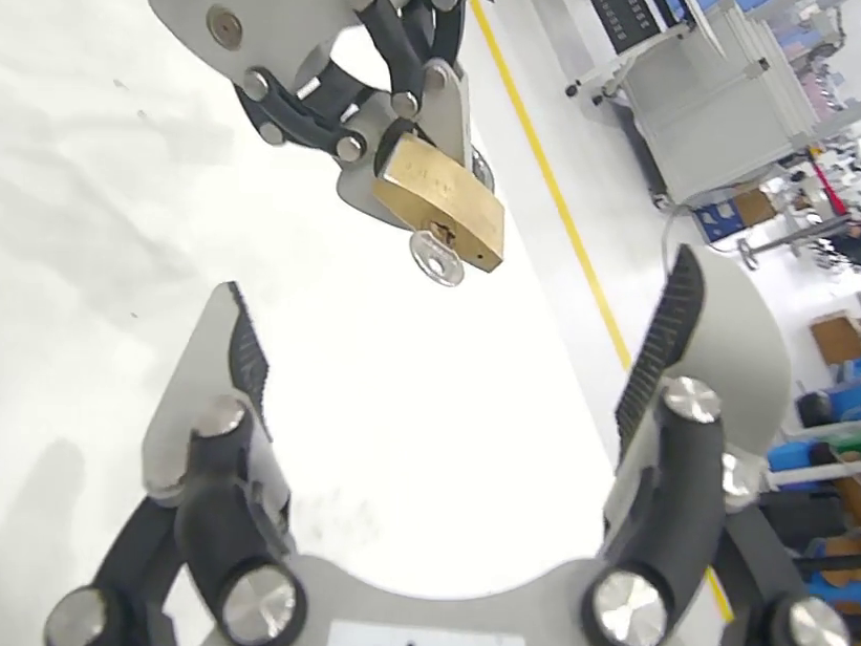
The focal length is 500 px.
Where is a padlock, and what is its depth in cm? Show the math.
Pixel: (440, 205)
Edges: (383, 165), (503, 234)
Size in the image = sqrt((503 - 383)**2 + (234 - 165)**2) = 138 px
Real size ~ 4.7 cm
Distance = focal length * real size / size in the image = 500 * 4.7 / 138 = 17.0 cm
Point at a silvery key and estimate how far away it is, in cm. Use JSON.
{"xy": [436, 256], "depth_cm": 17.3}
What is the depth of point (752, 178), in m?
3.076
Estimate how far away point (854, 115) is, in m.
2.455
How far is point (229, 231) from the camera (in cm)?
31.0
